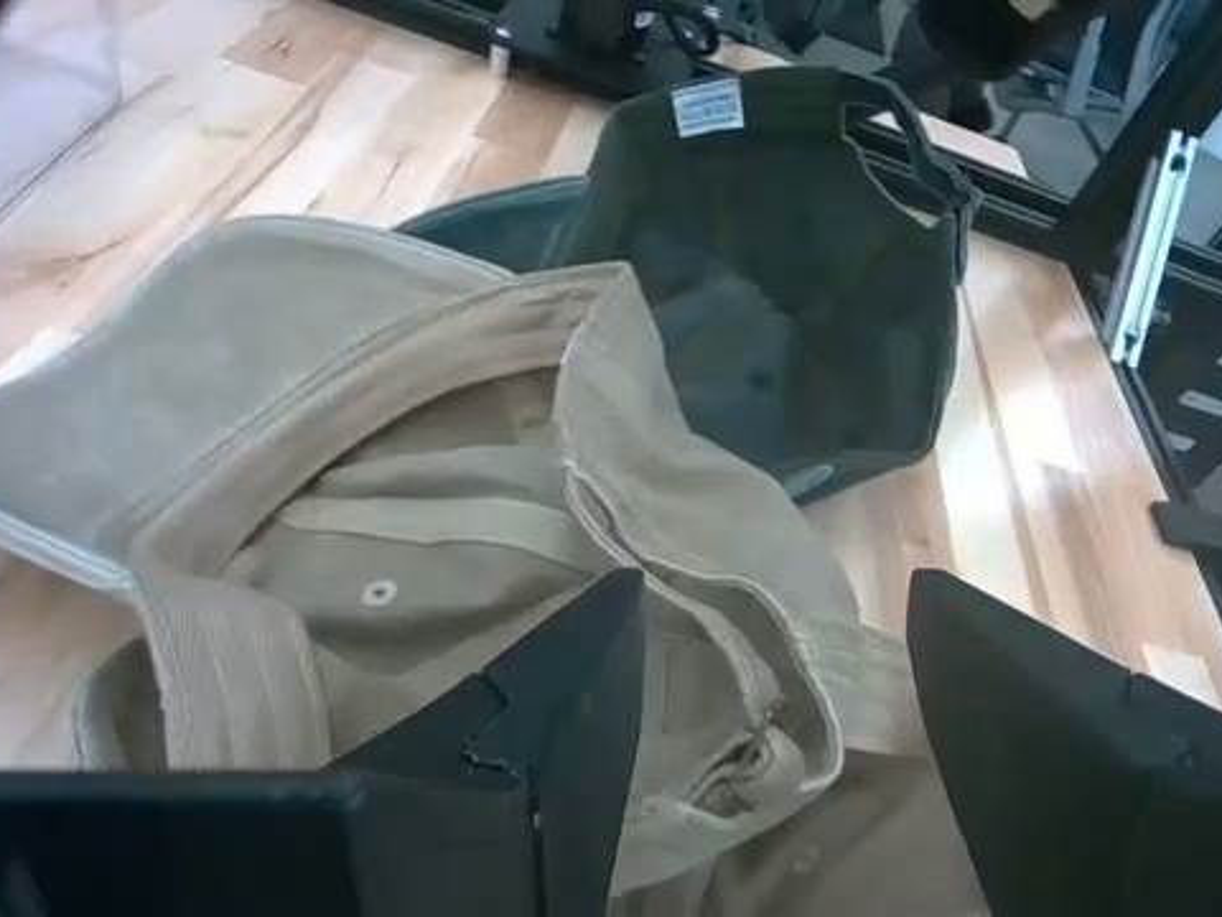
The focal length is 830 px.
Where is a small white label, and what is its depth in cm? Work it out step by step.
Location: (706, 103)
Edge pixels: (674, 113), (742, 102)
Apparent span = √((742 - 674)² + (113 - 102)²) = 69 px
True span ≈ 3.1 cm
Depth = focal length × true span / apparent span = 830 × 3.1 / 69 = 37.3 cm
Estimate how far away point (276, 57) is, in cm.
44.8
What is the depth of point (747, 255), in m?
0.399
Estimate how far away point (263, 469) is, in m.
0.251
